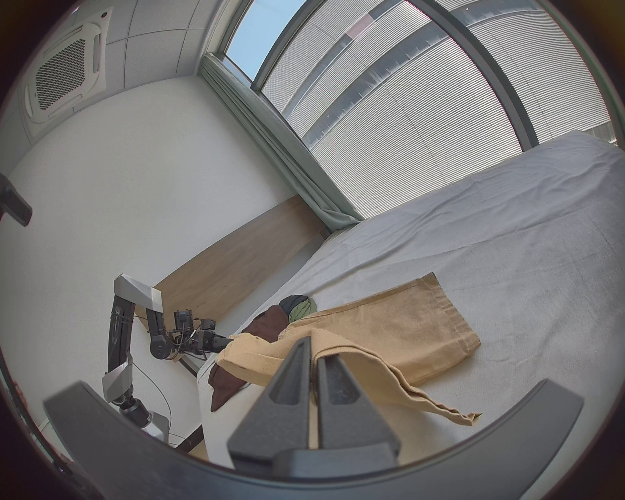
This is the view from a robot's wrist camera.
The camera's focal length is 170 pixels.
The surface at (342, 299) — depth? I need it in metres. ~0.54 m
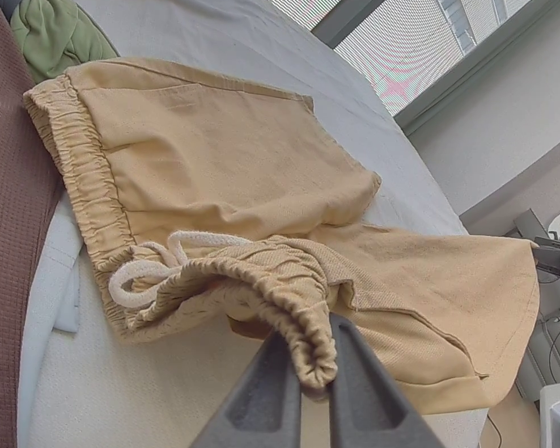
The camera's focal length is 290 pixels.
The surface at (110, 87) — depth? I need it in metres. ~0.19 m
